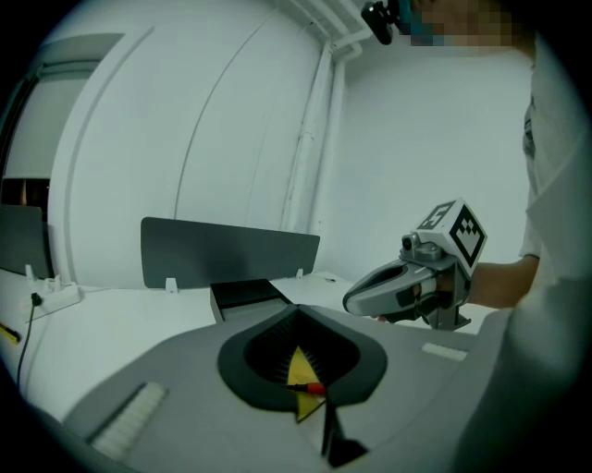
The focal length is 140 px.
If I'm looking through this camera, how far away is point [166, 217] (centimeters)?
It's roughly 40.9 centimeters from the lens.
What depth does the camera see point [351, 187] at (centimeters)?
Depth: 91.8 centimeters.
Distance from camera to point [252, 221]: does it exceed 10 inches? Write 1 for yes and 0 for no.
1
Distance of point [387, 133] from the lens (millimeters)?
Approximately 734 millimeters.
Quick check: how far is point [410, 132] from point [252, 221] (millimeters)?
Just about 1124 millimeters.
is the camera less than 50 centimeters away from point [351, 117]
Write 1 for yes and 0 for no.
0
